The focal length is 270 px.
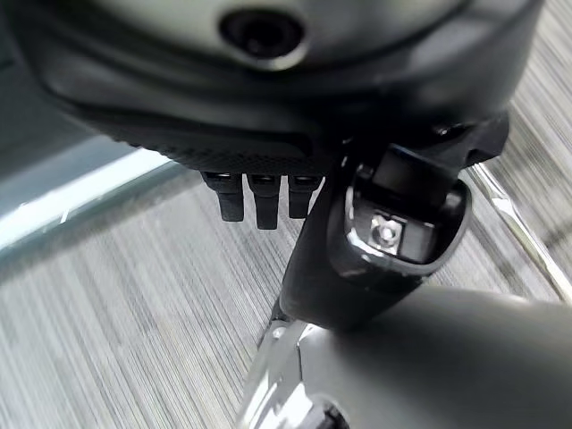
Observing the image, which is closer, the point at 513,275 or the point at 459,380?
the point at 459,380

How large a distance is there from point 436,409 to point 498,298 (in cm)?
5.0

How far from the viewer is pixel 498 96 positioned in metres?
0.056

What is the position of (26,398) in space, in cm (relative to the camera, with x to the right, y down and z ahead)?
(-54.2, 34.5, 52.4)

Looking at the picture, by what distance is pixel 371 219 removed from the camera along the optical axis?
0.061m

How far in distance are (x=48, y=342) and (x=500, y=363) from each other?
76.2cm

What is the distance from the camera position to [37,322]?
551 millimetres

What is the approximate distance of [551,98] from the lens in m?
0.635

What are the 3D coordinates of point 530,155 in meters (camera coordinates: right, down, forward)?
(0.531, -0.158, 0.621)

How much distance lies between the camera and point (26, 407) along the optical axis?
521mm

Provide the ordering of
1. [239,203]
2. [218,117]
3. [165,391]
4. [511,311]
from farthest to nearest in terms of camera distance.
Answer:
1. [165,391]
2. [239,203]
3. [511,311]
4. [218,117]

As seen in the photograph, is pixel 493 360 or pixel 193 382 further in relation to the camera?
pixel 193 382

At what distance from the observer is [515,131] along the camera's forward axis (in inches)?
24.76

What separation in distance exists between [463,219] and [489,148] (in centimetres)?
2.1

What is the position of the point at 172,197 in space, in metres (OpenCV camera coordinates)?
(-0.278, -0.062, 0.599)

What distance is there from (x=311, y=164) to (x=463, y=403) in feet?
0.221

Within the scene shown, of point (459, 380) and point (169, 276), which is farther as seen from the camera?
point (169, 276)

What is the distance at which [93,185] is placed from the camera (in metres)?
0.492

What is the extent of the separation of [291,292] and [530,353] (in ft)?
0.216

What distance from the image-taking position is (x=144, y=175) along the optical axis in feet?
1.746

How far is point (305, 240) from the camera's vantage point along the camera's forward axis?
79mm

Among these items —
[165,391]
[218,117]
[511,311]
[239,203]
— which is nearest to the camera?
[218,117]

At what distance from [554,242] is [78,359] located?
103.2cm
